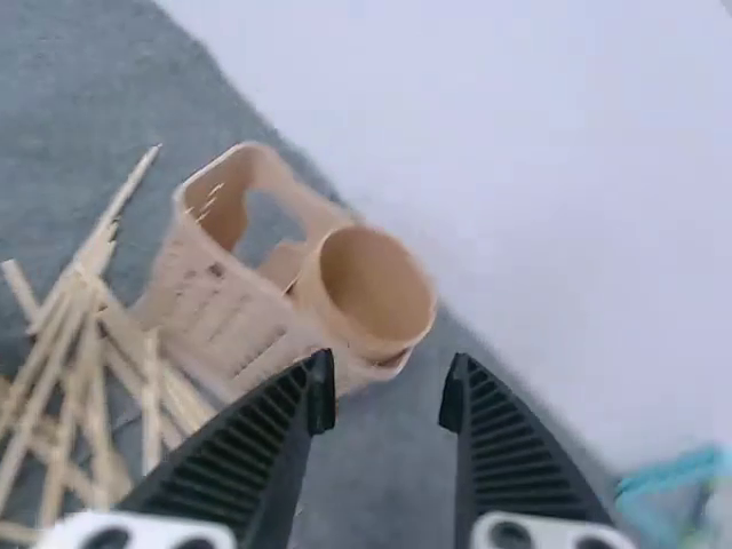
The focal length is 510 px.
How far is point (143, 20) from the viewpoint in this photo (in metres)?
0.51

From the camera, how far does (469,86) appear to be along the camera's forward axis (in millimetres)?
428

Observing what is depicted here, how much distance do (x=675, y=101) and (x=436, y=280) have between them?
0.917ft

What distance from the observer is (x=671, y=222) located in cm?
41.1

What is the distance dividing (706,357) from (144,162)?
1.714 ft

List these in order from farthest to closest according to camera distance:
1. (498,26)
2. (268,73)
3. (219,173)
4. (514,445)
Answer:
(268,73) > (498,26) > (219,173) > (514,445)

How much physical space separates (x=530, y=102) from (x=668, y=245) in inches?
6.41

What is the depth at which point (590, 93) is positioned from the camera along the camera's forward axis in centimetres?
38.6

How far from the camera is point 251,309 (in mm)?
295

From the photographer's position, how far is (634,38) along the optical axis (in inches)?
13.89

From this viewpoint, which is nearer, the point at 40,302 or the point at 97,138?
the point at 40,302

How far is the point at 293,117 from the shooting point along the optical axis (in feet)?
1.74

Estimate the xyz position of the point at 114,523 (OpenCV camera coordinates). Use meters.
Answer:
(-0.036, 0.035, 0.072)

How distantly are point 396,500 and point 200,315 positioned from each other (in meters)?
0.22

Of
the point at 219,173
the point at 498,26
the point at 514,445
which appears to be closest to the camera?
the point at 514,445

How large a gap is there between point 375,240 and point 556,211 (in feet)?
0.69

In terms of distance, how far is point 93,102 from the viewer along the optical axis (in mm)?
441

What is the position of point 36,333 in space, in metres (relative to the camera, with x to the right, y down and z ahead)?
(-0.221, 0.038, 0.337)

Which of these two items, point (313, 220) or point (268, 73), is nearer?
point (313, 220)

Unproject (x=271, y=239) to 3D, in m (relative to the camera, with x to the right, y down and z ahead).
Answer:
(-0.097, -0.033, 0.481)

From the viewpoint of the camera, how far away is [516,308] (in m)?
0.54

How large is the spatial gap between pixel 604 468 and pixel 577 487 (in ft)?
1.92

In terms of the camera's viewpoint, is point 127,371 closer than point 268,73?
Yes
